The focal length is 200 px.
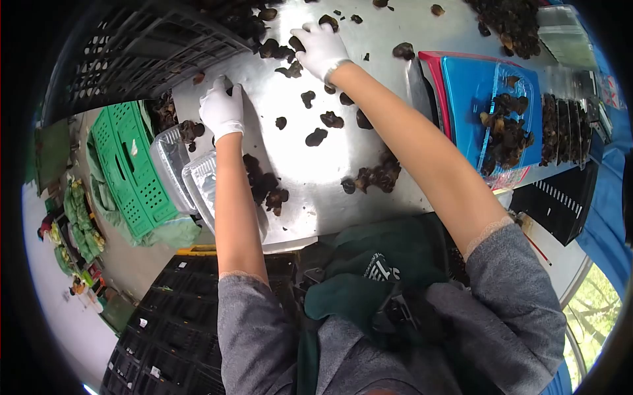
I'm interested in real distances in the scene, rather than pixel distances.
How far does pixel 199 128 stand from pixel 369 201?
0.420m

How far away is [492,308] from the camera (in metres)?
0.132

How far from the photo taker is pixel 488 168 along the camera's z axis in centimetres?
28.8

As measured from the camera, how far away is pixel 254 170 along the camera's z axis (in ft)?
1.372

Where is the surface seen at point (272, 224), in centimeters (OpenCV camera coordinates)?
(-14.1, 5.6, 47.3)

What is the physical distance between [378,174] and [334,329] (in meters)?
0.303

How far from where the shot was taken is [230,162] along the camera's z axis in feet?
0.953

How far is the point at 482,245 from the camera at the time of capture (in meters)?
0.158

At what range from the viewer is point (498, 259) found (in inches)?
5.47

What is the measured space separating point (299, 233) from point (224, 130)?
0.298m

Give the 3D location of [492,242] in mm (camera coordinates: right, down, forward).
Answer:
(158, 41, 149)

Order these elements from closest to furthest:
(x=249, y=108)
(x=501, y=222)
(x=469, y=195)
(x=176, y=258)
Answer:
(x=501, y=222)
(x=469, y=195)
(x=249, y=108)
(x=176, y=258)

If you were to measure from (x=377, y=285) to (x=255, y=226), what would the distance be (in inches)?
7.99

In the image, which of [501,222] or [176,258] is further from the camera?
[176,258]

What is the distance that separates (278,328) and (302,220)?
27.9cm

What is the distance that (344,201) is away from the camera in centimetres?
44.7

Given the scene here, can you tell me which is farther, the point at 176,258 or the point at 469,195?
the point at 176,258

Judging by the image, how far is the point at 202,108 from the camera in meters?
0.293

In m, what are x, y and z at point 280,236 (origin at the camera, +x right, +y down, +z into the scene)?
(-0.128, 0.090, 0.493)

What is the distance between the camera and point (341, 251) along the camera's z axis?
411 mm

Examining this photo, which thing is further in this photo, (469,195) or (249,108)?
(249,108)

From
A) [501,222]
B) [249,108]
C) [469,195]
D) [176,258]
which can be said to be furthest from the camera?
[176,258]

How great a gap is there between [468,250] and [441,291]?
6.9 cm
